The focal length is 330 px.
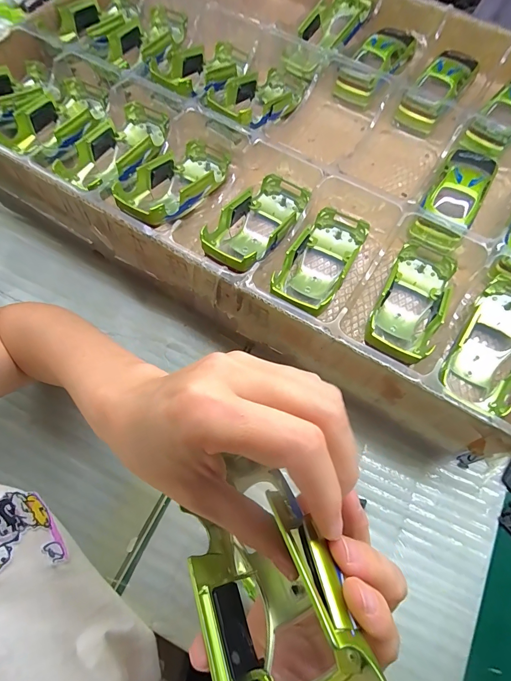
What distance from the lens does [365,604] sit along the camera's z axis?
0.305ft

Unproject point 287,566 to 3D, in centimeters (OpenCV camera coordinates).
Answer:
(1.2, 8.7, 11.4)

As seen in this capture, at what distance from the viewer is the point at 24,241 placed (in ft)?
1.335

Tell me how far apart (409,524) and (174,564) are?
0.213 metres

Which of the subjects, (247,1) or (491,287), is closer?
(491,287)

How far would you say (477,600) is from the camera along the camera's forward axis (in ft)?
0.829

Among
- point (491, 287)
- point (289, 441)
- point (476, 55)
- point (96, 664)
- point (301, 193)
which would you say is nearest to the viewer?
point (289, 441)

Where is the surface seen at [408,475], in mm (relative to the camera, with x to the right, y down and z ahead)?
(145, 133, 300)

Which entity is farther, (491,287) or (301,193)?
(301,193)

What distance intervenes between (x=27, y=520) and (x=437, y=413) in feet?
0.984

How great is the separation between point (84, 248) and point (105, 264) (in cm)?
4.1

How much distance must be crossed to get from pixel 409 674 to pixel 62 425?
14.71 inches

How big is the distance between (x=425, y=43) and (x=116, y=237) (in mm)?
470

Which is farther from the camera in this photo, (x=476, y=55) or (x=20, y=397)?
(x=476, y=55)

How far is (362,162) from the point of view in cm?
39.0

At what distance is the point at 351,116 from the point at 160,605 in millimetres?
557

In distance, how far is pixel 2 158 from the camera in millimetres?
336

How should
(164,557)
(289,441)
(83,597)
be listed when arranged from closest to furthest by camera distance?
(289,441), (83,597), (164,557)

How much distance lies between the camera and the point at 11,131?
38.4cm

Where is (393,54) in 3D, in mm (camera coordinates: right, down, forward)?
(158, -320, 433)

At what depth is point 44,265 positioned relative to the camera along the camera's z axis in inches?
15.22

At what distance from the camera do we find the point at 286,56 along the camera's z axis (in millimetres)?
448

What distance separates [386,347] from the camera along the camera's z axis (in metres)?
0.255
